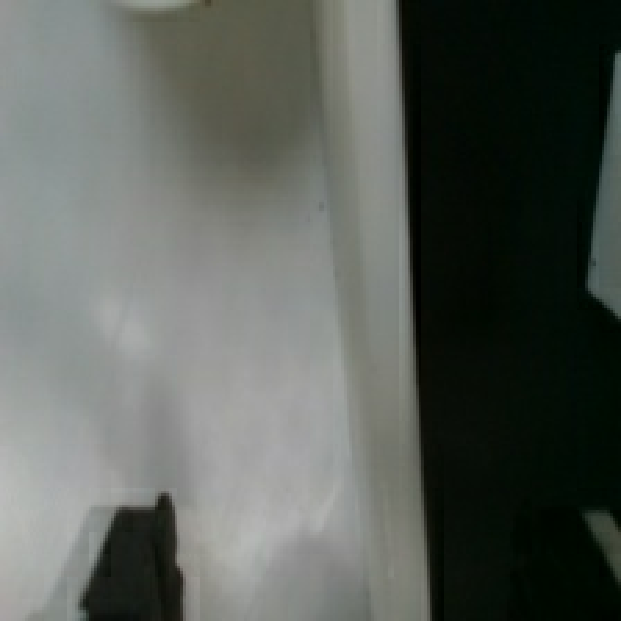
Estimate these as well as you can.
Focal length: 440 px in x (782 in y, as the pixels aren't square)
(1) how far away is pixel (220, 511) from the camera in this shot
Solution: Pixel (220, 511) sits about 100 mm away.
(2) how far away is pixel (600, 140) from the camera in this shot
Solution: Pixel (600, 140) sits about 98 mm away.
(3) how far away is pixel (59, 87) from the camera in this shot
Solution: Pixel (59, 87) sits about 77 mm away.
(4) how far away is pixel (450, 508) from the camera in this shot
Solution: Pixel (450, 508) sits about 98 mm away.
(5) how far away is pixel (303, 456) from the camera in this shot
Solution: Pixel (303, 456) sits about 101 mm away.
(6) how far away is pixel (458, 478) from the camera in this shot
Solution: Pixel (458, 478) sits about 96 mm away.
